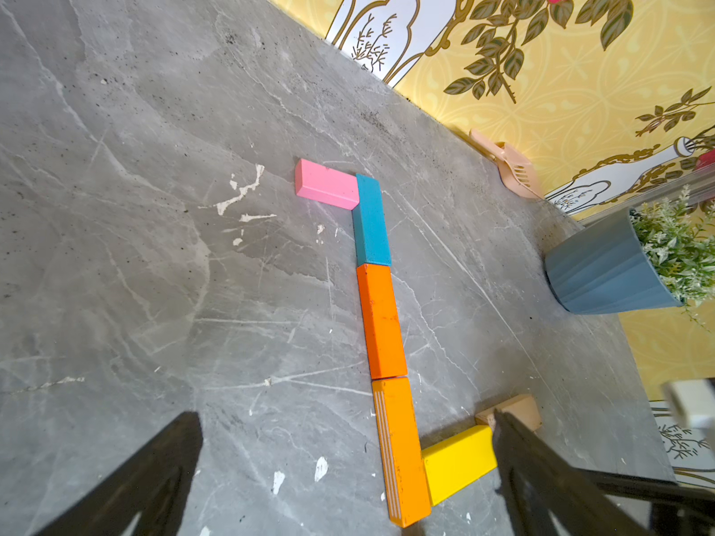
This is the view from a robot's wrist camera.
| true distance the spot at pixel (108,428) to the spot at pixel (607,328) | 714 millimeters |
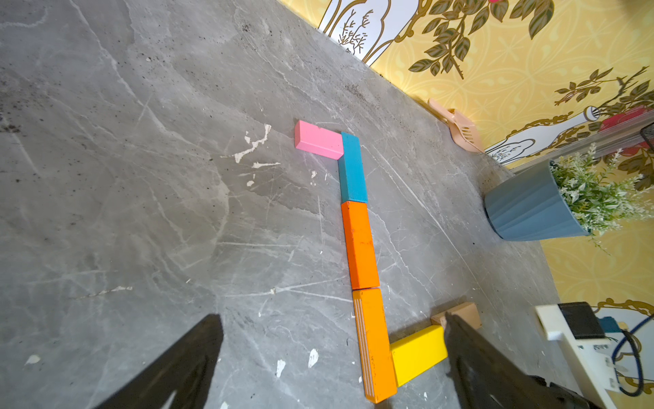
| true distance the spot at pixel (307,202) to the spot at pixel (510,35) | 467 millimeters |
